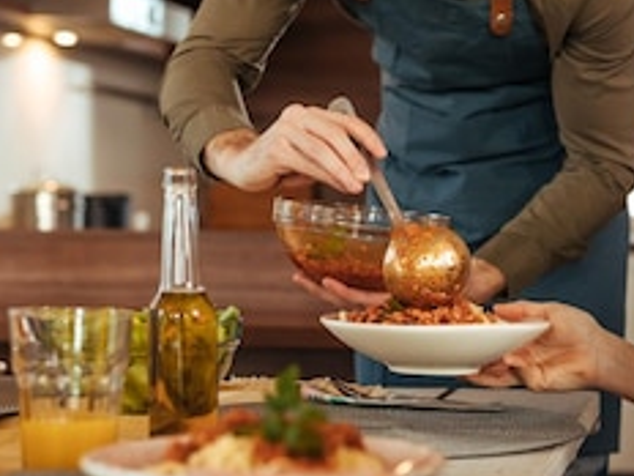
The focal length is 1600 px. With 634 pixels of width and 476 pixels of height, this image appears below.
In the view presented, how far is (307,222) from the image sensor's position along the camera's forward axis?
74.4 inches

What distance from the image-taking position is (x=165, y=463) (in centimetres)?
103

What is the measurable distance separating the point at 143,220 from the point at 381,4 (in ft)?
13.3

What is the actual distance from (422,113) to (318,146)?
68 centimetres

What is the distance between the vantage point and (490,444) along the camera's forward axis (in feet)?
4.73

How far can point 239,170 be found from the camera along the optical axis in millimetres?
2107

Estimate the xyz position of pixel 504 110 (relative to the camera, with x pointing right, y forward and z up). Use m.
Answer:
(0.29, 2.49, 0.20)

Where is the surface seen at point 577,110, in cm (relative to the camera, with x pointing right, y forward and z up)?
(38, 233, 19)

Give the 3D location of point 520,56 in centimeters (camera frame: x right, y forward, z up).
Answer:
(31, 241, 28)

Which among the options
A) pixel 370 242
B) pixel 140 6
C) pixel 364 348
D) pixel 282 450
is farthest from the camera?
pixel 140 6

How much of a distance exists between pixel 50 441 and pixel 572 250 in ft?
3.83

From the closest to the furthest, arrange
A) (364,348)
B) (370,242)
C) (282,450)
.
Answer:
(282,450) → (364,348) → (370,242)

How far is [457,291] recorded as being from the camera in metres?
1.73

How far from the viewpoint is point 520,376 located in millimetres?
1843

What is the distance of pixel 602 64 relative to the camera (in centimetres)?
232

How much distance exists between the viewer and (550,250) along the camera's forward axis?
225 cm

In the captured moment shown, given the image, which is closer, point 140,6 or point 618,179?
point 618,179

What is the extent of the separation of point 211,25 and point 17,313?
4.16 ft

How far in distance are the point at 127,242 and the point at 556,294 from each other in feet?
4.32

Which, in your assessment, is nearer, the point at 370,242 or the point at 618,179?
the point at 370,242

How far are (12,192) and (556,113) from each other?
3.66m

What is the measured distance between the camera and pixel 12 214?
5685 mm

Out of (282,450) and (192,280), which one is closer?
(282,450)
